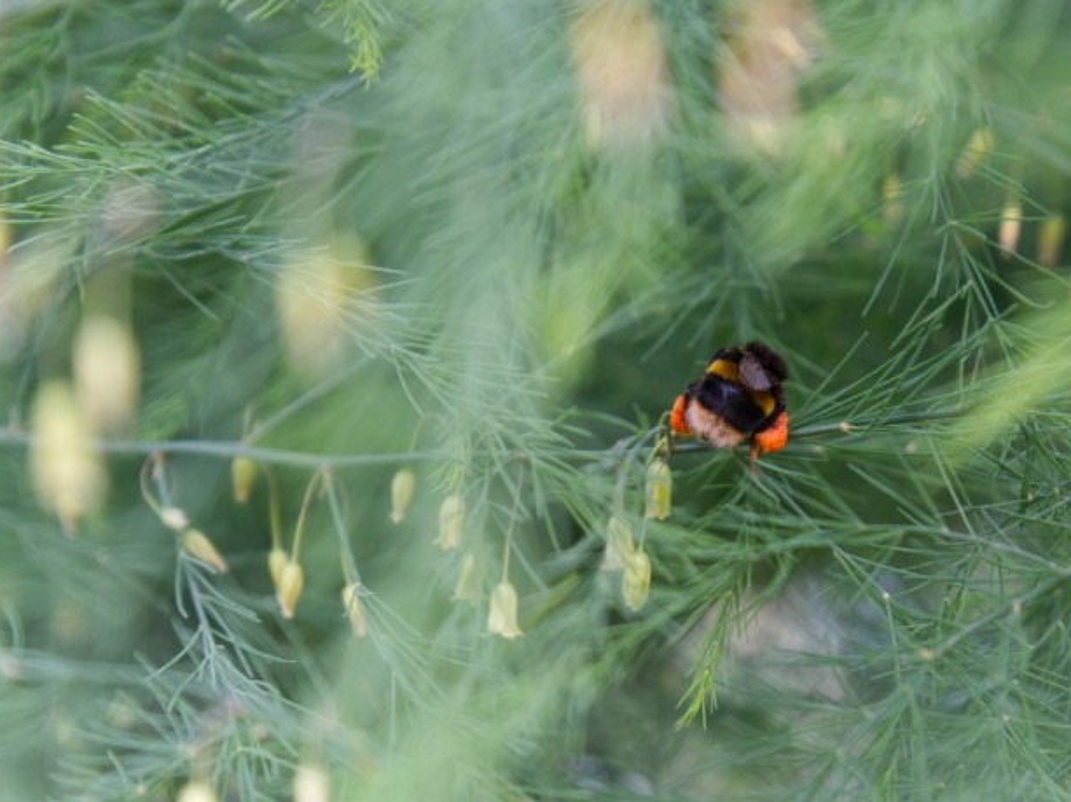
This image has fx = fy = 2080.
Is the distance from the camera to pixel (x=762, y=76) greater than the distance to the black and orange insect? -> Yes
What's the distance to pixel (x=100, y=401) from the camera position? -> 10.6 inches, roughly.
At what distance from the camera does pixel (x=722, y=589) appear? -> 9.6 inches, roughly.
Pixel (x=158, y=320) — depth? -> The depth is 11.7 inches.
